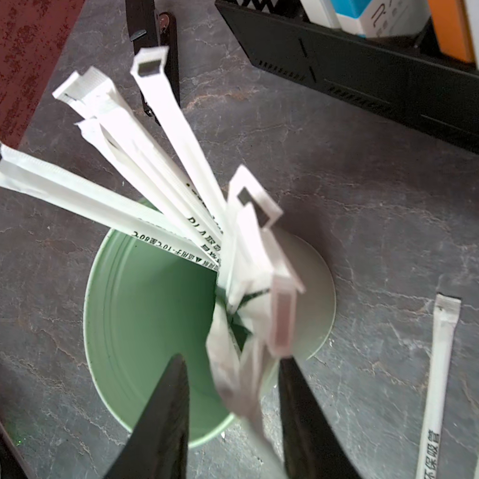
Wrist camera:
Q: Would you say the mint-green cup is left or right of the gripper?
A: Left.
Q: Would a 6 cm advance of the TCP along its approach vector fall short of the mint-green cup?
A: Yes.
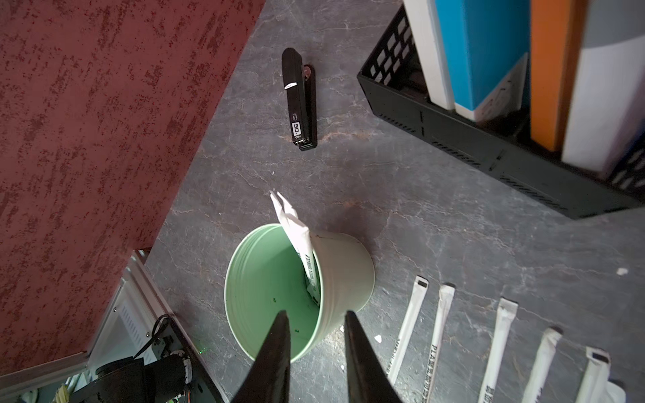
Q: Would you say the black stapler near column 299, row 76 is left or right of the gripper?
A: Left.
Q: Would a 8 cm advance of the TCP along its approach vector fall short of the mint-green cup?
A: Yes.
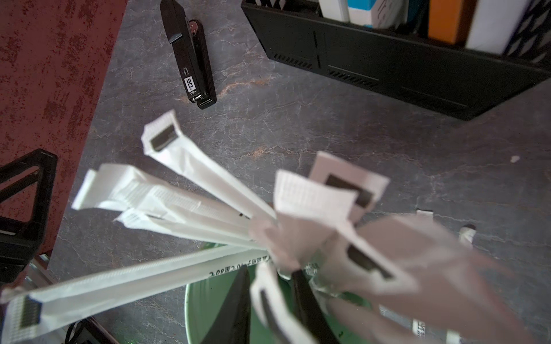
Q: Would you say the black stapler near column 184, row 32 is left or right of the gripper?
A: Left.
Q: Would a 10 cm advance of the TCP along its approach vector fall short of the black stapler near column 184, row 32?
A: Yes.
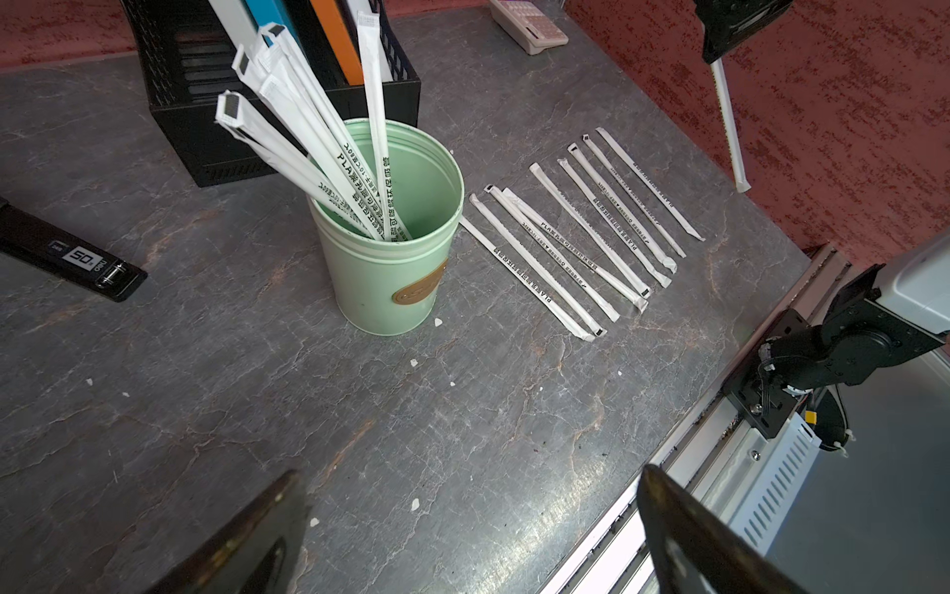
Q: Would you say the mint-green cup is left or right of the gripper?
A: Left.
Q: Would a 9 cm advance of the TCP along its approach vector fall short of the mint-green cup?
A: Yes.
